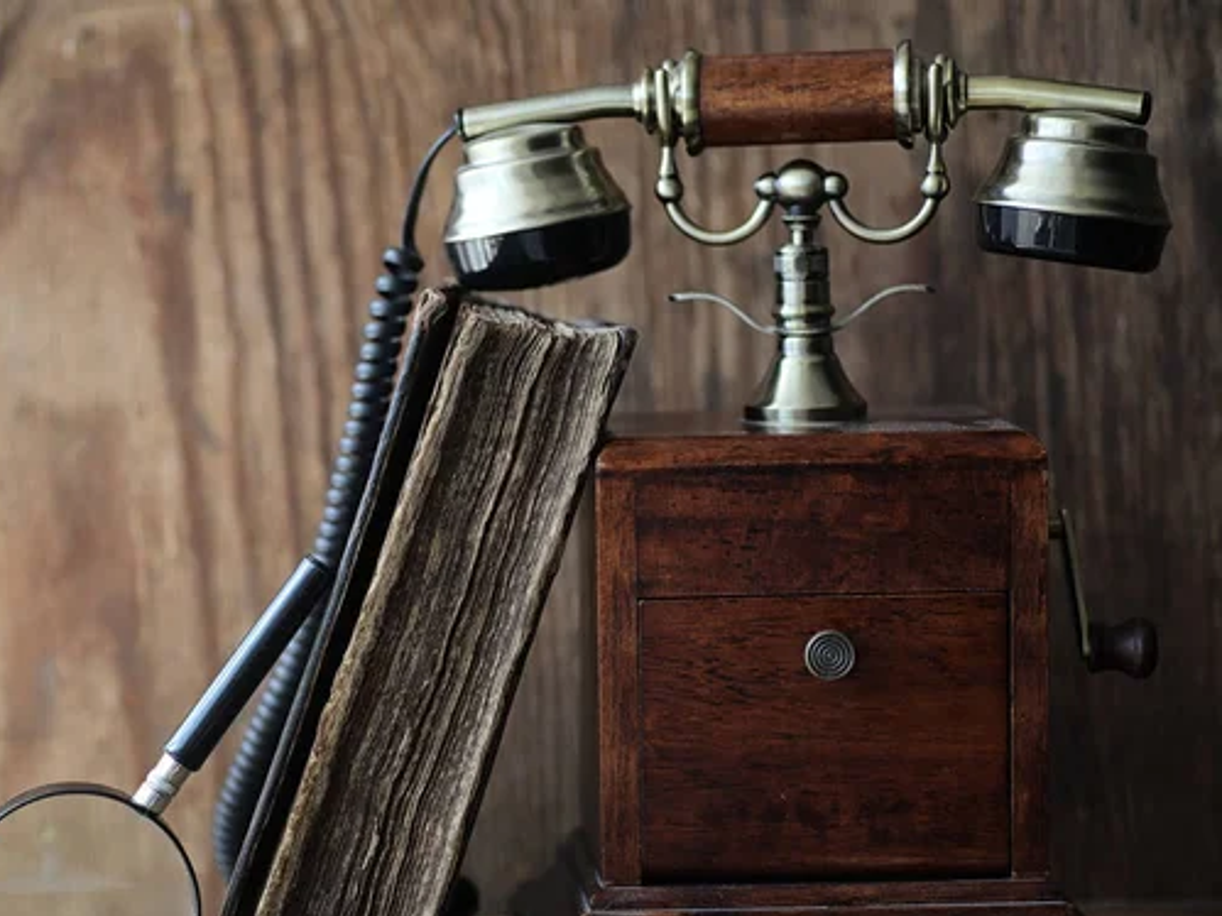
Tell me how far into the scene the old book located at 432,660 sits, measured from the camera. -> 0.965 m
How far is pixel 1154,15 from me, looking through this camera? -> 1.087 m
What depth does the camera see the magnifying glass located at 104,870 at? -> 0.977 m
